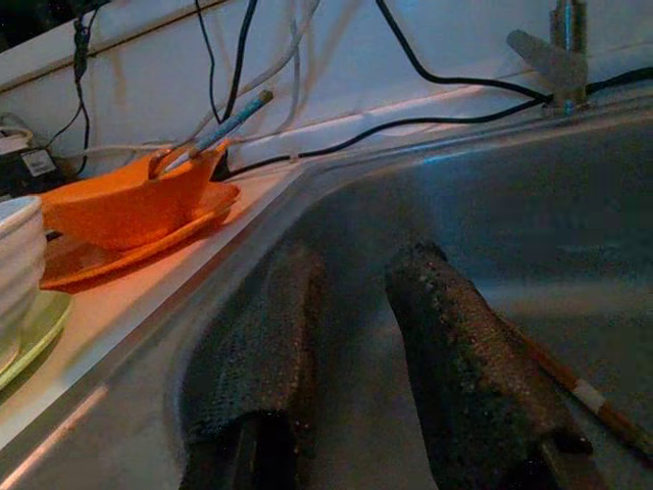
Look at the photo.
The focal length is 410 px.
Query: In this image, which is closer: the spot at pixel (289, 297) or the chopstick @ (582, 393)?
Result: Between the spot at pixel (289, 297) and the chopstick @ (582, 393), the one that comes first in depth is the spot at pixel (289, 297).
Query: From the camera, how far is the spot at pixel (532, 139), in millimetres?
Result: The distance between the lens and the spot at pixel (532, 139) is 359 millimeters.
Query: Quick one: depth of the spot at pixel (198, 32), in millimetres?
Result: The estimated depth of the spot at pixel (198, 32) from the camera is 479 millimeters.
